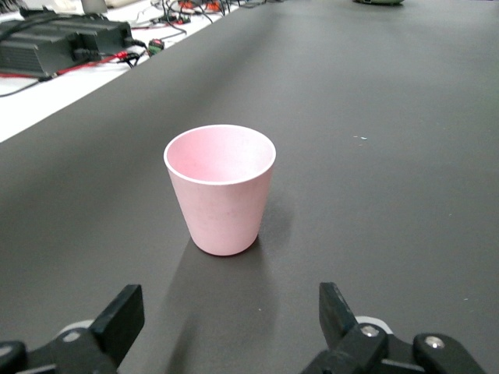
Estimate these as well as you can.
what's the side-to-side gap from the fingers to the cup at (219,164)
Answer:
Left 1.6 centimetres
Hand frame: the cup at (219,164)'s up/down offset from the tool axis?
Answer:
Up 7.6 centimetres
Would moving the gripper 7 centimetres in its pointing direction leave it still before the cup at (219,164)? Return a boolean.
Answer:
True
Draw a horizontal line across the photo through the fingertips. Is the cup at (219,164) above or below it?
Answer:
Above
